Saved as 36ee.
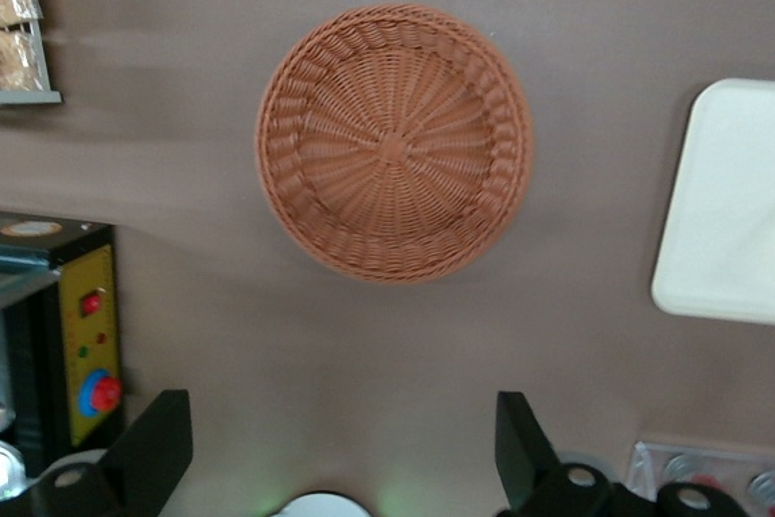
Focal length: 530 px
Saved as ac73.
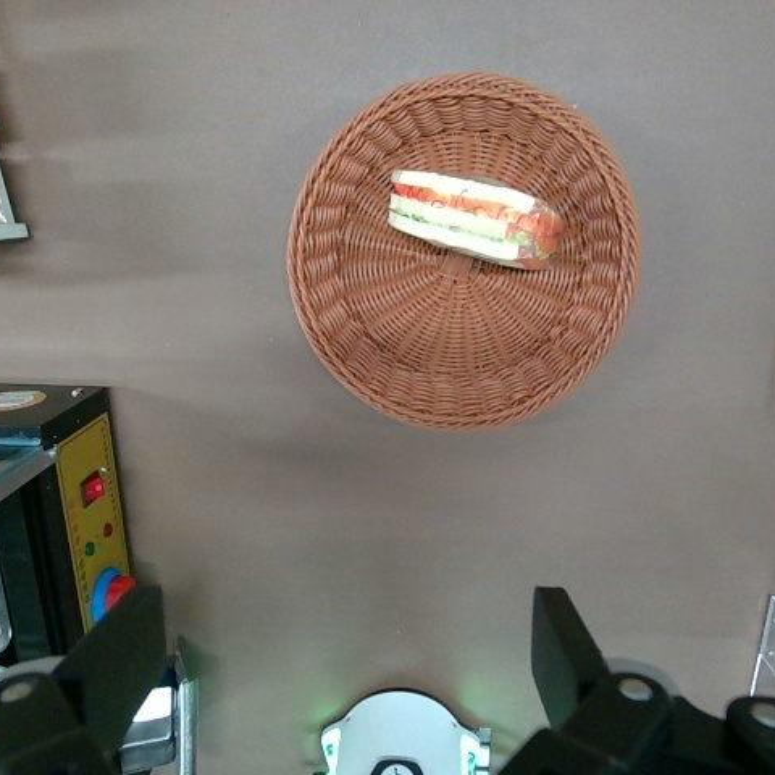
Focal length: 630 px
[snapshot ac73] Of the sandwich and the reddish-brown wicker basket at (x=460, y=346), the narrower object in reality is the sandwich.
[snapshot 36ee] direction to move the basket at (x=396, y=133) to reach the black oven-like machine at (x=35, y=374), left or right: left
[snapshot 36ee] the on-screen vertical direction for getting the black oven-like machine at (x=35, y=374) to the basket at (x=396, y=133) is up
